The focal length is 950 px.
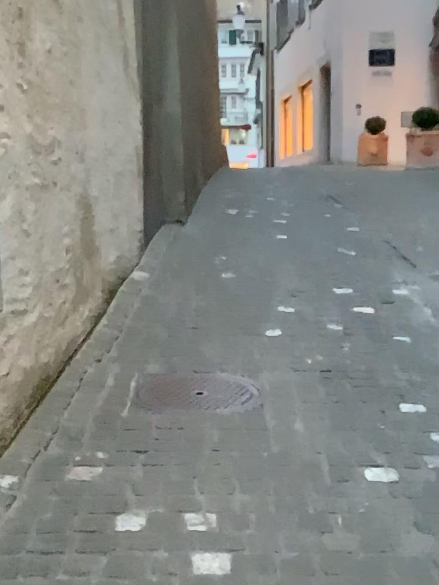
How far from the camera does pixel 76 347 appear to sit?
402 cm

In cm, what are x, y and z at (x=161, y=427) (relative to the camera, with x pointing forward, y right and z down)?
(315, -19, 45)

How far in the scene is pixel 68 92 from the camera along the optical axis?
13.0 feet

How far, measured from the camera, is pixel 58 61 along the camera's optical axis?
3.84 m

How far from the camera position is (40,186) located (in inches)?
135

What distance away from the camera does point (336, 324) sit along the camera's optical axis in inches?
176

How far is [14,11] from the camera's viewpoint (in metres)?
3.18

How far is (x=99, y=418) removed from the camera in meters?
3.22

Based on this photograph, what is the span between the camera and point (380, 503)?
2.59 meters

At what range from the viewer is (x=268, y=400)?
3.42 m
